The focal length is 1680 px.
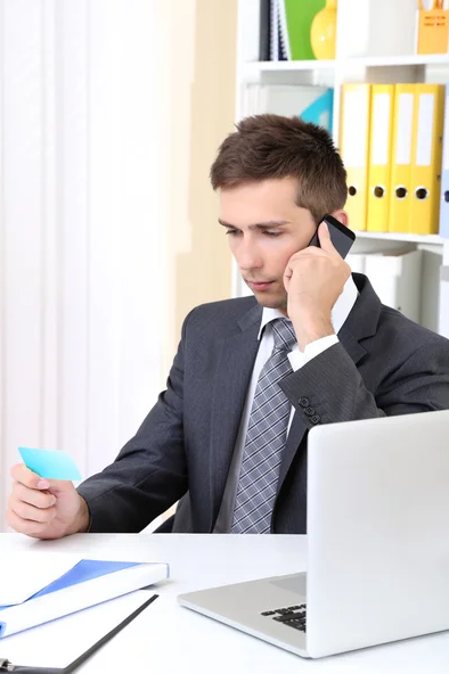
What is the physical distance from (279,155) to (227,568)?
3.22 feet

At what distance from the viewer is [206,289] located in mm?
6051

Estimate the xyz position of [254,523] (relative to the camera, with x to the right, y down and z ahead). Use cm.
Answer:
(5, 32, 290)

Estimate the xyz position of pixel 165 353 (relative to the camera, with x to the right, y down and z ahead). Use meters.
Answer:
(-0.20, 0.06, 5.84)

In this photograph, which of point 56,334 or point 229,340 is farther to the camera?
point 56,334

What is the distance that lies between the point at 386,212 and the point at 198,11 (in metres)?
1.51

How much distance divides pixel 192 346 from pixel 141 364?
240cm

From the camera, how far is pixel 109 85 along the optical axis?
17.4ft

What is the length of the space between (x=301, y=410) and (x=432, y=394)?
1.27 ft

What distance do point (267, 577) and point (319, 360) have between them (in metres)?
0.44

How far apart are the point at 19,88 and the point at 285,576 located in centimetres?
308

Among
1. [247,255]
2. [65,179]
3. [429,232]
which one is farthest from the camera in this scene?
[65,179]

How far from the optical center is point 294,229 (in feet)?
9.98

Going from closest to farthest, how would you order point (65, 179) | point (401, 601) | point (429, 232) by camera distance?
point (401, 601), point (429, 232), point (65, 179)

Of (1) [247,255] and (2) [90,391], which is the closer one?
(1) [247,255]

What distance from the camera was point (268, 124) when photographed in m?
3.18

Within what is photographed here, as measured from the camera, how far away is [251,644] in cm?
192

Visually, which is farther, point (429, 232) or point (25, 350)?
point (25, 350)

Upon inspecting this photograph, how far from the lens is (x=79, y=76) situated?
17.2 feet

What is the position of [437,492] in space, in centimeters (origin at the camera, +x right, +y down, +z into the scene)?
(24, 18, 192)

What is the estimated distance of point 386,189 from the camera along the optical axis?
4501 mm

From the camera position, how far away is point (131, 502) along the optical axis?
2.97m

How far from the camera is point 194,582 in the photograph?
7.41 feet
